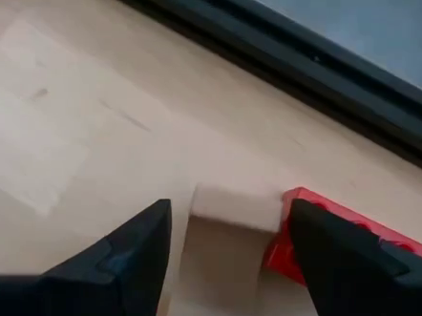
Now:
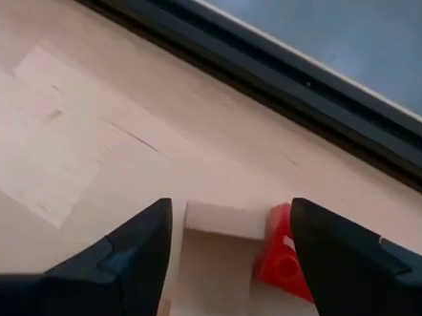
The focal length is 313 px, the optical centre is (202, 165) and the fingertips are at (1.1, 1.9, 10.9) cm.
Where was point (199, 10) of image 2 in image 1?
out of view
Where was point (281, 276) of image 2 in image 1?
[291, 265]
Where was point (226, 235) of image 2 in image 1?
[234, 223]
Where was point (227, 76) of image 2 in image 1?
[227, 48]
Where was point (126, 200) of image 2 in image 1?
[120, 186]
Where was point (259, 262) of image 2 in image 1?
[268, 250]
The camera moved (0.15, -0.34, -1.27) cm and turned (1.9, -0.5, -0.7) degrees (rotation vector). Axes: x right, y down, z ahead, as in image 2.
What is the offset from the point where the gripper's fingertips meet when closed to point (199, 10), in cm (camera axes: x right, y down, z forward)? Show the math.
Same point in image 1: out of view, so can't triangulate
Estimated depth ≈ 14.6 cm
Right of the camera = (x - centre x) × depth / focal length = (199 - 202) × 14.6 / 313 = -0.1 cm
Down from the camera = (y - centre y) × depth / focal length = (10 - 165) × 14.6 / 313 = -7.2 cm
From the fingertips = (right, down, depth) - fingertips = (-0.1, -7.2, 14.6) - (1.1, 1.9, 10.9) = (-1.2, -9.1, 3.7) cm
Would closing now pinch that exact spot? no
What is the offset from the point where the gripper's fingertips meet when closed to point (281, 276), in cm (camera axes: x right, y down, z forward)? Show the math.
Same point in image 1: (291, 265)
Lens distortion: small
Without the rotation = (291, 265) rotated by (-1.9, 0.5, 0.7) degrees = (294, 278)
Disparity in x = 294 - 281 = 13 px
Pixels from centre = 294 - 202 = 92 px
Depth = (focal length × move right - pixels from centre × move ahead) / disparity = (313 × 0.15 - 92 × (-1.27)) / 13 = (46.95 - (-116.84)) / 13 = 163.79 / 13 = 12.6 cm
Right of the camera = (x - centre x) × depth / focal length = (281 - 202) × 12.6 / 313 = 3.2 cm
Down from the camera = (y - centre y) × depth / focal length = (276 - 165) × 12.6 / 313 = 4.5 cm
From the fingertips = (right, down, depth) - fingertips = (3.2, 4.5, 12.6) - (1.1, 1.9, 10.9) = (2.1, 2.6, 1.7) cm
Would closing now pinch that exact spot? no
